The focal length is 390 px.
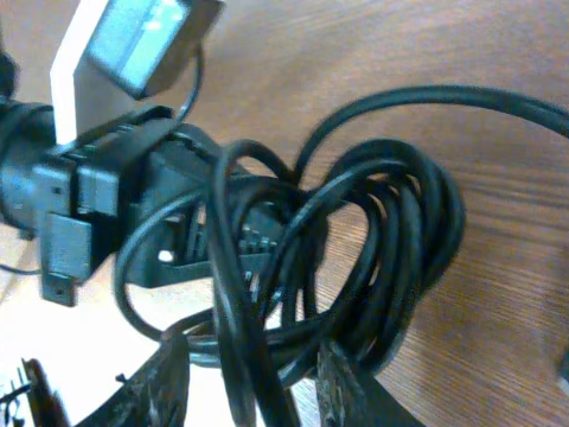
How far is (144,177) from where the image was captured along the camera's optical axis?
146mm

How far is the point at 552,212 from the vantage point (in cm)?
18.7

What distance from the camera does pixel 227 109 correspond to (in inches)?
17.13

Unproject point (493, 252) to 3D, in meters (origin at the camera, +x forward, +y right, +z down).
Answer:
(0.197, 0.102, 0.019)

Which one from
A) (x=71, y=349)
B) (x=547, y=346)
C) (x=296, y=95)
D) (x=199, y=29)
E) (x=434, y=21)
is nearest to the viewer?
(x=199, y=29)

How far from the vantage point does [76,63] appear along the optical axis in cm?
12.5

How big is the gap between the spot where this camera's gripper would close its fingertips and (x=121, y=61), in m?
0.104

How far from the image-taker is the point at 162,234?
159 millimetres

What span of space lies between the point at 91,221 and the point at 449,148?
0.651 feet

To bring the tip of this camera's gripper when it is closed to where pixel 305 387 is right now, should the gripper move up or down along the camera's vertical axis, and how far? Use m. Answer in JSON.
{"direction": "down", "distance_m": 0.071}

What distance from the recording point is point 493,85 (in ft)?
0.759

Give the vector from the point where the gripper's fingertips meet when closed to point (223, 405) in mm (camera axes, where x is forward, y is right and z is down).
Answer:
(174, -36, 101)

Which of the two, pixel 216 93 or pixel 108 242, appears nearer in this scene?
pixel 108 242

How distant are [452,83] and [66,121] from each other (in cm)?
22.3

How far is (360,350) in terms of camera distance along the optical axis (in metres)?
0.122

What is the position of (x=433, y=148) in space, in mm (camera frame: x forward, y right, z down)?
(242, 90, -39)

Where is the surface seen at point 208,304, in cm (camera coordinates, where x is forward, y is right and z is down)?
(32.3, -6.5, 7.7)

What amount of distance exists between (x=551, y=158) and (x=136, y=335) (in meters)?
0.365

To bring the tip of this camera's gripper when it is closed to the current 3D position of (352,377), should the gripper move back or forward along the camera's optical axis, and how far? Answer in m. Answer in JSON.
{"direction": "back", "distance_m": 0.024}

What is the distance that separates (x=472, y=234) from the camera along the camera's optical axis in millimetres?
207

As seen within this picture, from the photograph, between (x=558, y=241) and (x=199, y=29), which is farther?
(x=558, y=241)

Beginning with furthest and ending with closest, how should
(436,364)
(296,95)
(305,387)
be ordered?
(296,95) > (305,387) > (436,364)

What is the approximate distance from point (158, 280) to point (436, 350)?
140 mm

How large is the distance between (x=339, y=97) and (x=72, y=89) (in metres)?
0.227

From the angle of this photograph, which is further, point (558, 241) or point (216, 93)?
point (216, 93)

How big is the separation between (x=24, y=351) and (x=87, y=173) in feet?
1.978

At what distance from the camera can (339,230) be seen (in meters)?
0.263
